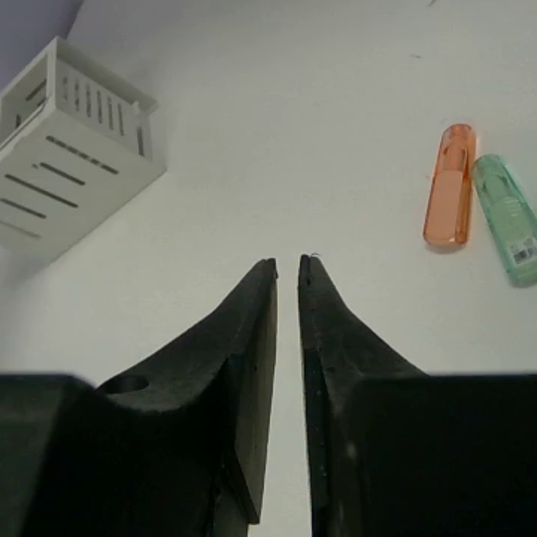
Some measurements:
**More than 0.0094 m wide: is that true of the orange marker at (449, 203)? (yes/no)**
yes

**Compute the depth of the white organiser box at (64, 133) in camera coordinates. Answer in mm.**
527 mm

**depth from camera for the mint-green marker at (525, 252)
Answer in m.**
0.319 m

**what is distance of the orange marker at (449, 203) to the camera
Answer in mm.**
362 mm

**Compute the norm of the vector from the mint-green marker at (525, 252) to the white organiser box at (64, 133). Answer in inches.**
15.9 in

